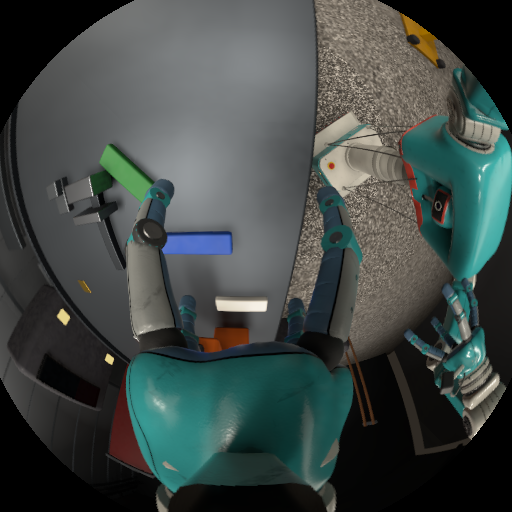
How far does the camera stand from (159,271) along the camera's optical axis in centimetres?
5.1

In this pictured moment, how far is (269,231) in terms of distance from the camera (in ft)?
1.039

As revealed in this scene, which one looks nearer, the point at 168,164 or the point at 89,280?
the point at 168,164

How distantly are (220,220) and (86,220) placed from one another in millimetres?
281

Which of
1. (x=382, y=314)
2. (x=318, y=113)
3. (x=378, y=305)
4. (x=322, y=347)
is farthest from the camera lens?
(x=382, y=314)

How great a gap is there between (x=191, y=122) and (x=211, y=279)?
322 mm

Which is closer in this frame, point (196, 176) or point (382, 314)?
point (196, 176)

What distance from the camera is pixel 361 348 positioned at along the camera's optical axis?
307.8 centimetres

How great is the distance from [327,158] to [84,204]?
1.023 meters

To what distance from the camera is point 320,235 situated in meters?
1.311

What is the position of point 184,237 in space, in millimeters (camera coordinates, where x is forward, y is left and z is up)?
(296, 132, 34)

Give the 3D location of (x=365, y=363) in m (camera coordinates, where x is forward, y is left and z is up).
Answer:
(3.804, -3.411, -3.349)

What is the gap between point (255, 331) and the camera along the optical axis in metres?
0.526

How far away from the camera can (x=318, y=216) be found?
1.214 meters

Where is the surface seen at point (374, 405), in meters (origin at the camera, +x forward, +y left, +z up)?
(2.608, -3.324, -4.194)

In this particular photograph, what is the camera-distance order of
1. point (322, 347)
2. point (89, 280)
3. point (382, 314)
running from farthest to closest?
point (382, 314) > point (89, 280) > point (322, 347)

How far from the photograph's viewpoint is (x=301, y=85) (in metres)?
0.163

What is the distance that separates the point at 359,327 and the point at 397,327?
5.293 ft

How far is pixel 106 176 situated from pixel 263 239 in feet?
1.118

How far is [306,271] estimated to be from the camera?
1529 millimetres

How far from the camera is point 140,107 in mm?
161

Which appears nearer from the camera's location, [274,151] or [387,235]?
[274,151]

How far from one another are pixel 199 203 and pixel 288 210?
0.158 meters
